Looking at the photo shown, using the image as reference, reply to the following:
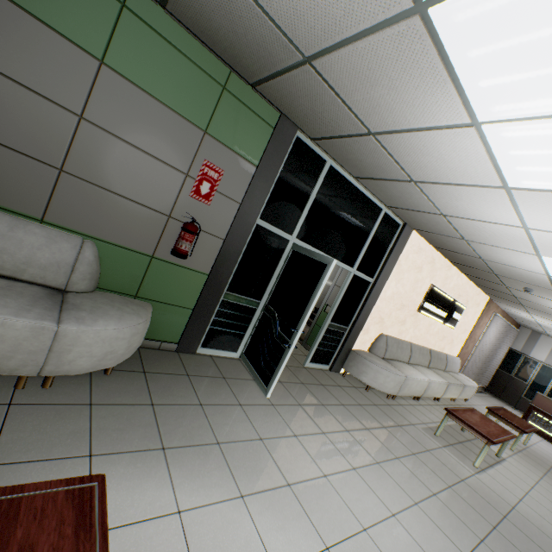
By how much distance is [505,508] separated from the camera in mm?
3645

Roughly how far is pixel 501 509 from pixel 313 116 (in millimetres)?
5433

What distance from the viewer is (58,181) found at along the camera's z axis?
2496 mm

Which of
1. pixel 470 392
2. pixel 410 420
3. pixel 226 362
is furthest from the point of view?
pixel 470 392

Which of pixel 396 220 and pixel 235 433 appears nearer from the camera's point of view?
pixel 235 433

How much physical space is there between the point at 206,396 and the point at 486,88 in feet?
11.6

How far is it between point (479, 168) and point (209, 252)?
117 inches

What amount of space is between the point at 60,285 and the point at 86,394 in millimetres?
997

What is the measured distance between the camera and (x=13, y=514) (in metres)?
1.00

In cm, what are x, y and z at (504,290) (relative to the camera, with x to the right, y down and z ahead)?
(578, 36, 699)

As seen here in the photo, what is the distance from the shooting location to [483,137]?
7.23ft

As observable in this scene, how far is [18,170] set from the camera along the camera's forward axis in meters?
2.34

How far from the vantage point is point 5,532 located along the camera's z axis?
0.95 m

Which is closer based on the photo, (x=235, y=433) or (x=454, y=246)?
(x=235, y=433)

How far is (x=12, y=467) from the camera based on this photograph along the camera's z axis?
1611 millimetres

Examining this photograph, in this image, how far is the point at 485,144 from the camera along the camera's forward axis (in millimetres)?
2271

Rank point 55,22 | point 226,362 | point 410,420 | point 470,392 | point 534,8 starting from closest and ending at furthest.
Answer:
point 534,8 → point 55,22 → point 226,362 → point 410,420 → point 470,392

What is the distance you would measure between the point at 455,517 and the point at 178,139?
16.5 ft

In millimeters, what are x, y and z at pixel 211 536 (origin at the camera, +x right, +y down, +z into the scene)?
(-405, 1639, 1739)

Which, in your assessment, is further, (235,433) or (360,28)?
(235,433)

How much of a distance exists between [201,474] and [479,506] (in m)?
3.59

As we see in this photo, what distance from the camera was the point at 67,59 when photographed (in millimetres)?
2275

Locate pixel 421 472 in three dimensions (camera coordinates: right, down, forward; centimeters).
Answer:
(187, 253, 355)
